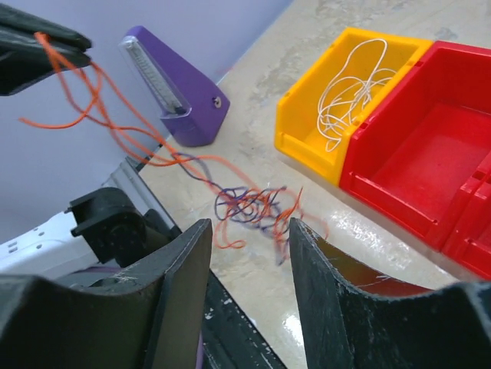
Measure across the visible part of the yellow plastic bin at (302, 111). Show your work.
Physical span ≈ 18.2 cm
Edge pixels: (297, 160), (381, 33)
Span in the image = √((381 − 297)² + (160 − 33)²) = 152 px
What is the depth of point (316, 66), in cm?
39.1
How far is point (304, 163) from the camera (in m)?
0.387
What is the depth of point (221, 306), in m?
0.379
